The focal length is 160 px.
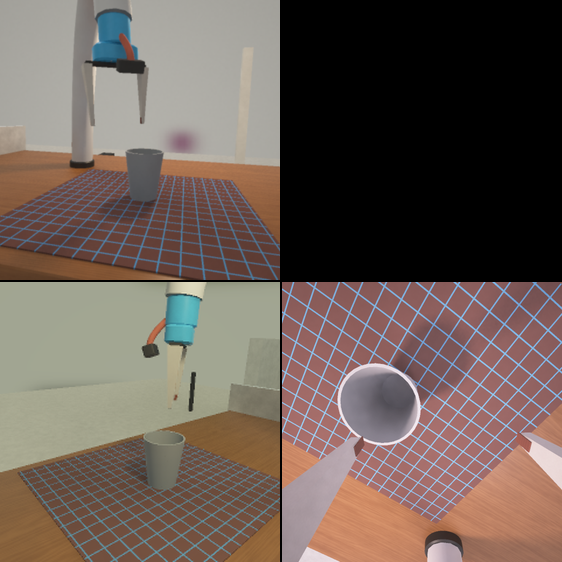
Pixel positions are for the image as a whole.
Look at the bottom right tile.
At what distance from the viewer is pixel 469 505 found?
0.344 meters

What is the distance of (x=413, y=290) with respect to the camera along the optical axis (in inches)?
8.59

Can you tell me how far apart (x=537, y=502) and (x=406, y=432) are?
0.336m

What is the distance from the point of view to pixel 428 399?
0.269 m

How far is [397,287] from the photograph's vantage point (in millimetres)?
218

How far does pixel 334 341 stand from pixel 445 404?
0.655 feet

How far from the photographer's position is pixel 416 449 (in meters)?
0.303

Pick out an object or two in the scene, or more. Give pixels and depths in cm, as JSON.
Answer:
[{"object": "cup", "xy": [379, 404], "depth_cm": 24.8}]

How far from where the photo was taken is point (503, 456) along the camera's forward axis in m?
0.297

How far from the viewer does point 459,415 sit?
0.275 m

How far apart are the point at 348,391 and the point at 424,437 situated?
15.8 cm

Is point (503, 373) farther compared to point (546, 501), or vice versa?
point (546, 501)

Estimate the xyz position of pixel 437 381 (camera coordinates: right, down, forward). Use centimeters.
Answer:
(2.5, -6.6, 25.7)

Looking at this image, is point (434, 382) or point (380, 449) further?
point (380, 449)

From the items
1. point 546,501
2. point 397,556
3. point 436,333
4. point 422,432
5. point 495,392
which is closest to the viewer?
point 436,333

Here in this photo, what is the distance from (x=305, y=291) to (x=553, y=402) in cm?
40.9

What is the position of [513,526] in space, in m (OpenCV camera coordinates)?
(0.206, 0.235, 0.358)

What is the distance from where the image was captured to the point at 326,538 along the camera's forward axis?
409mm
